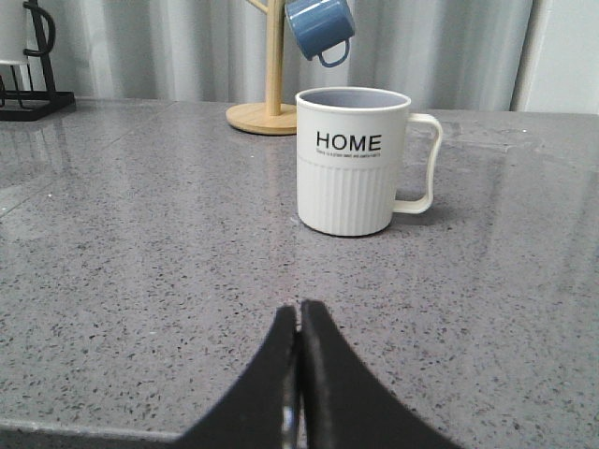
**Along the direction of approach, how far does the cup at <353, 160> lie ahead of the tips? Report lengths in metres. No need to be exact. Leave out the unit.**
0.20

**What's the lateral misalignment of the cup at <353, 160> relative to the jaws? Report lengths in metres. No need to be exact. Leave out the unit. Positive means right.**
0.04

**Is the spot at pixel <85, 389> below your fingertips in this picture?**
yes

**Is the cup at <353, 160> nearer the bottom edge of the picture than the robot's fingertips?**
no

